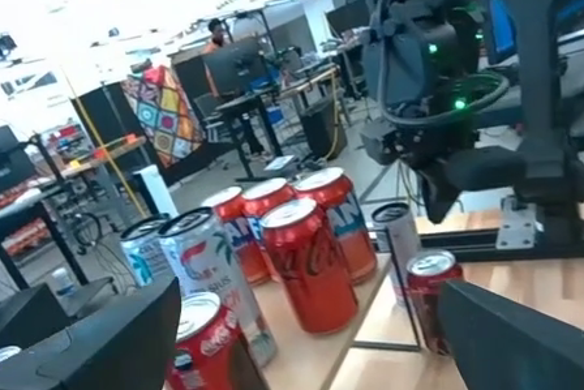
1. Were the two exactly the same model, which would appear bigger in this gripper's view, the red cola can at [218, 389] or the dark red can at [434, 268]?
the red cola can
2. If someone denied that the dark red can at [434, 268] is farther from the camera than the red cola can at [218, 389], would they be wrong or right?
wrong
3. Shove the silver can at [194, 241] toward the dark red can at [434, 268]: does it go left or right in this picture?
right
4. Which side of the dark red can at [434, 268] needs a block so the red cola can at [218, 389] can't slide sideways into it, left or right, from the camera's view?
left
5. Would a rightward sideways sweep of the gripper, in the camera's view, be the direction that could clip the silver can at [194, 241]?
no
